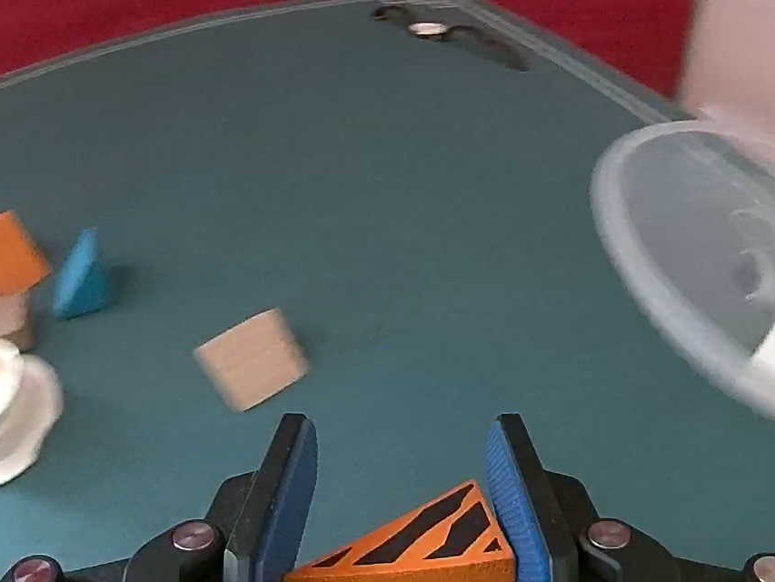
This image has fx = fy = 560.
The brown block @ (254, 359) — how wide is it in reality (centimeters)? 3.5 cm
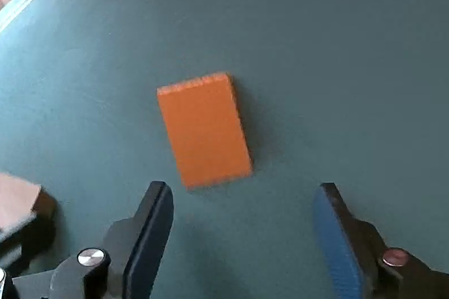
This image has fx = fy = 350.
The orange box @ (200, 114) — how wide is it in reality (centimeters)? 3.0 cm
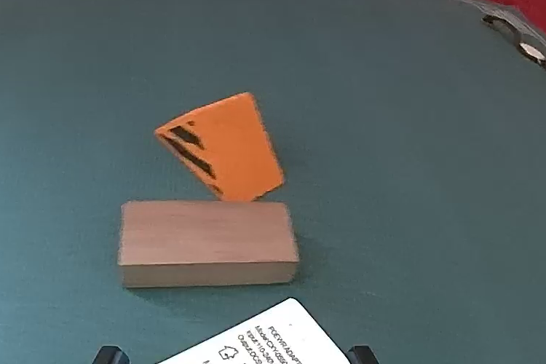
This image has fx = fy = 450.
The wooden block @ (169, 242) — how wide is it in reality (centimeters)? 3.0 cm
